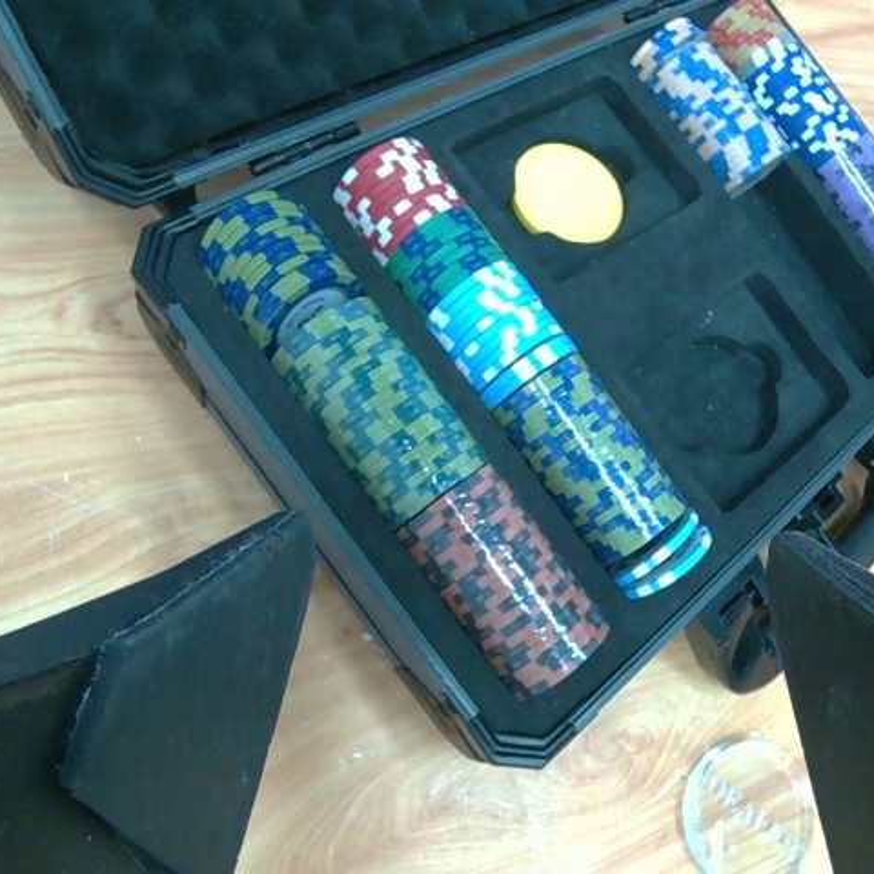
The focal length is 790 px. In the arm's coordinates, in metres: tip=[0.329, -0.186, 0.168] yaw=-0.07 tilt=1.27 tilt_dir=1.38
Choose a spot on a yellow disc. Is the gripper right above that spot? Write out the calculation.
Yellow disc: pixel (569, 193)
Where the gripper would land: (416, 621)
Offset right in the picture ~ 0.050 m
Offset up in the picture ~ 0.177 m
Picture right, in the arm's axes = (cos(yaw), sin(yaw)) = (cos(-0.07), sin(-0.07)) = (0.998, -0.070)
Picture up, in the arm's axes = (-sin(yaw), cos(yaw)) = (0.070, 0.998)
Move = offset right * picture right + offset up * picture up = 0.050 * (0.998, -0.070) + 0.177 * (0.070, 0.998) = (0.062, 0.173) m
Target = tip + move = (0.329, -0.186) + (0.062, 0.173) = (0.391, -0.013) m
Distance to move = sqrt(0.062**2 + 0.173**2) = 0.184 m
Lined up (within 0.02 m)? 0.184 >= 0.02, so no
